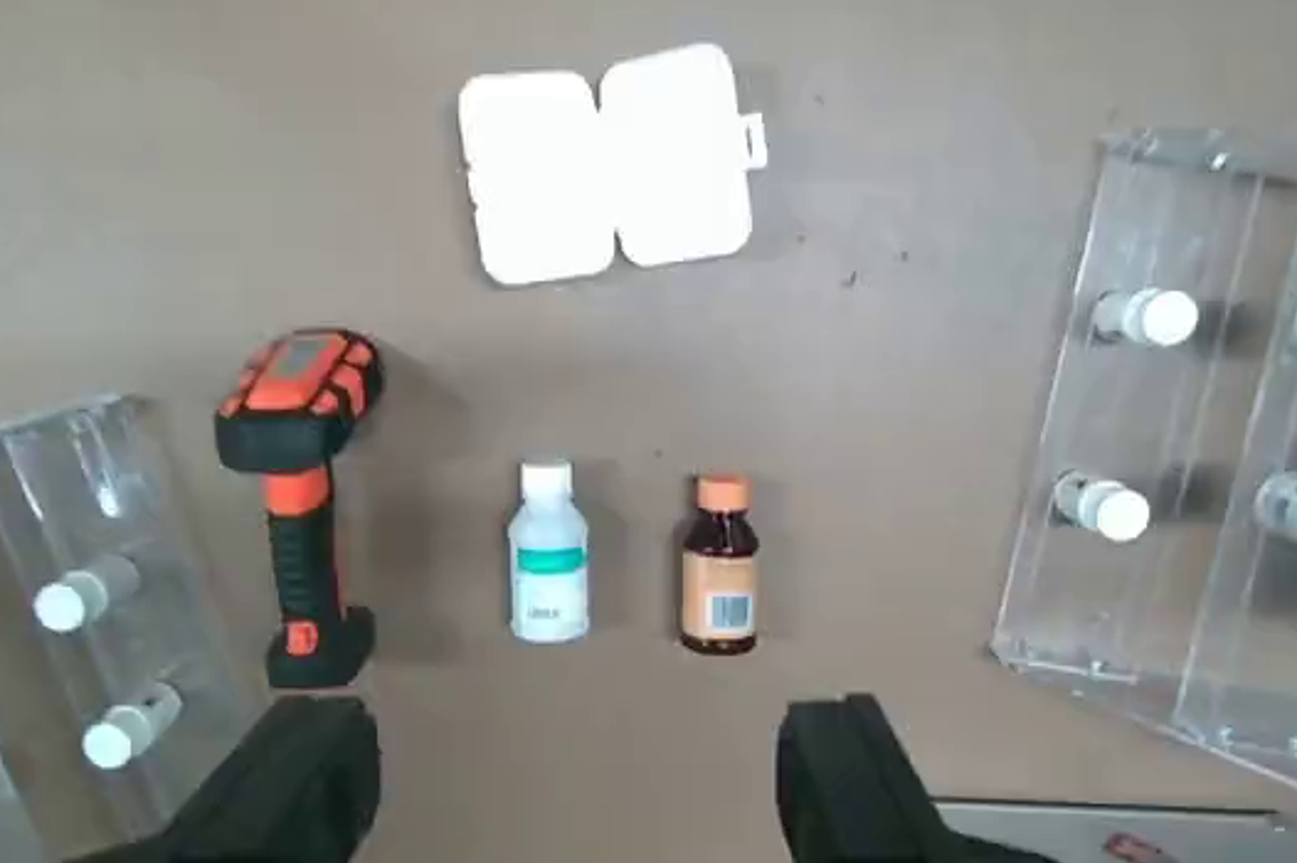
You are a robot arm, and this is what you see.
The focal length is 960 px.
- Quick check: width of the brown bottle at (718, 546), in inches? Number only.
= 1.5
